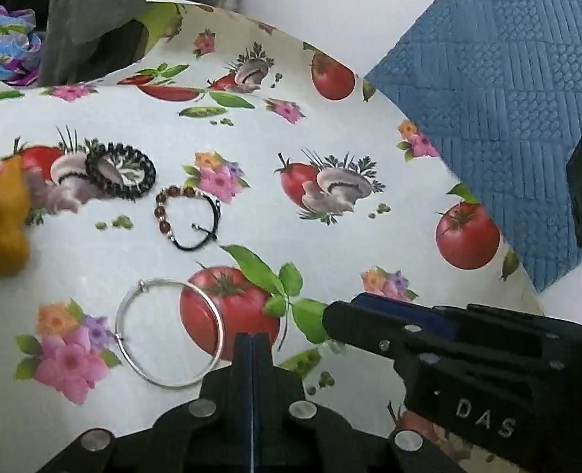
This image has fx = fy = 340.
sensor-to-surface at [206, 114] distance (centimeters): 31.5
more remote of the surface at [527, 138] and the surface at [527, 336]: surface at [527, 138]
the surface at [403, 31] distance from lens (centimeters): 44.4
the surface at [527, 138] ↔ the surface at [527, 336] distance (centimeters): 26.4
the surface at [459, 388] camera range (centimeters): 8.3
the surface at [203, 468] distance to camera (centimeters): 6.2
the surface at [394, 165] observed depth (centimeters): 35.1
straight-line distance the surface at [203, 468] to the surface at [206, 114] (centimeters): 31.4
